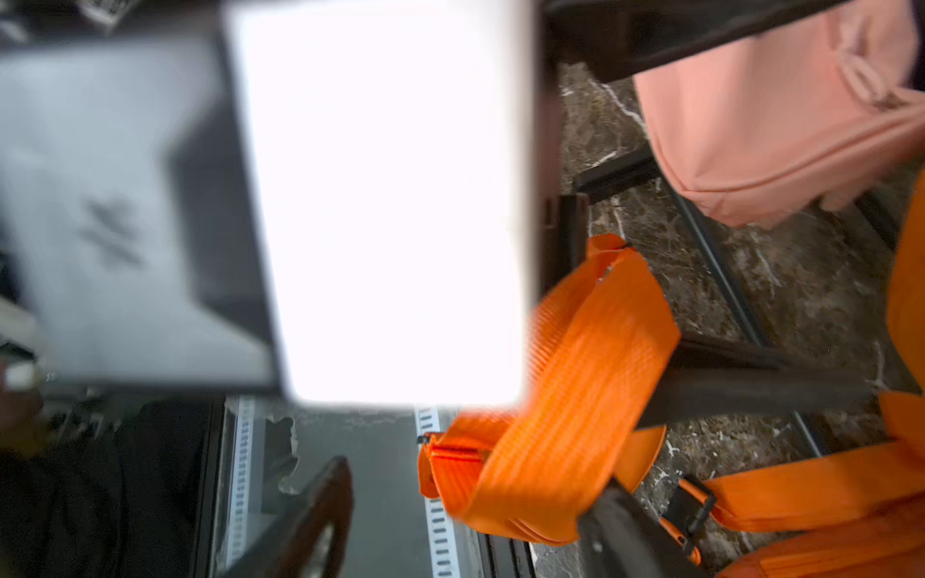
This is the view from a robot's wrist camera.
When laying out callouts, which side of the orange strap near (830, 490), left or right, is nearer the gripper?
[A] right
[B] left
B
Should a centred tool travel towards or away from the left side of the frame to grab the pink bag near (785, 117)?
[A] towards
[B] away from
B
